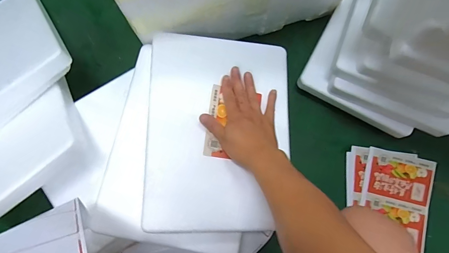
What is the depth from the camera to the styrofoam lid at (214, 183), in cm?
53.7
